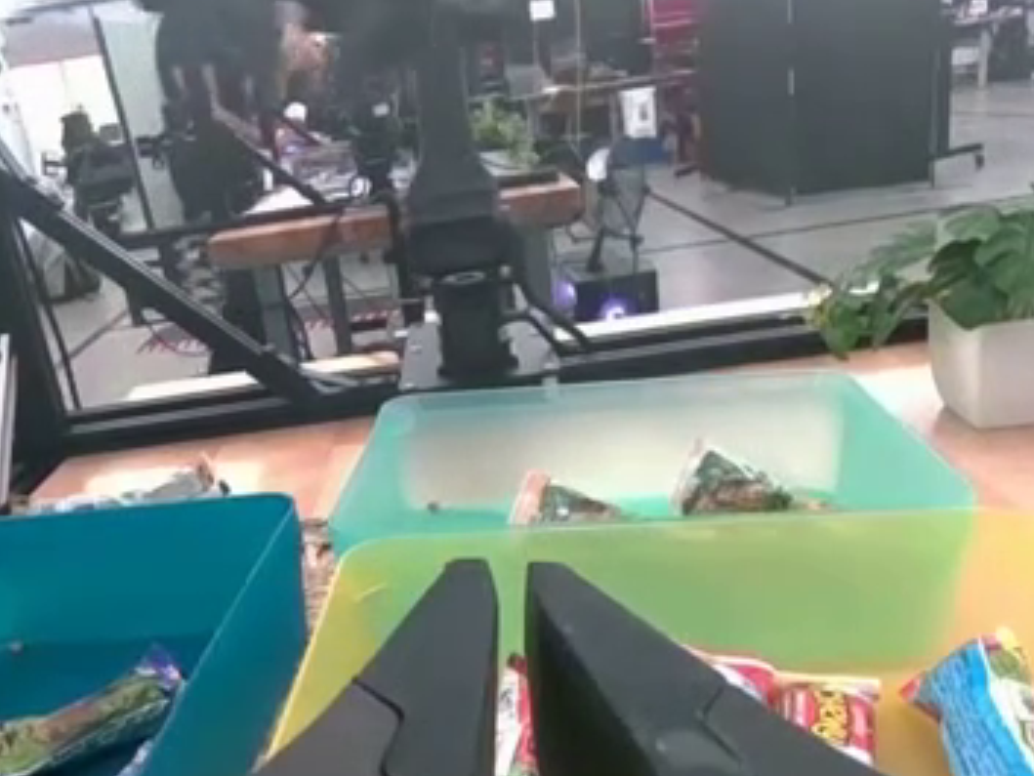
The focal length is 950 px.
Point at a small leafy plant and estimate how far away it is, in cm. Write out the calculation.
Position in the image: (976, 262)
Edges: (949, 216), (983, 322)
Size in the image = sqrt((983 - 949)^2 + (322 - 216)^2) = 111 px
Physical size: about 6.3 cm
Distance from the camera = focal length * physical size / size in the image = 950 * 6.3 / 111 = 53.9 cm
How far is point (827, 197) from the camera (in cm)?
411.2
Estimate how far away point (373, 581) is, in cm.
35.9
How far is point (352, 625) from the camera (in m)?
0.343
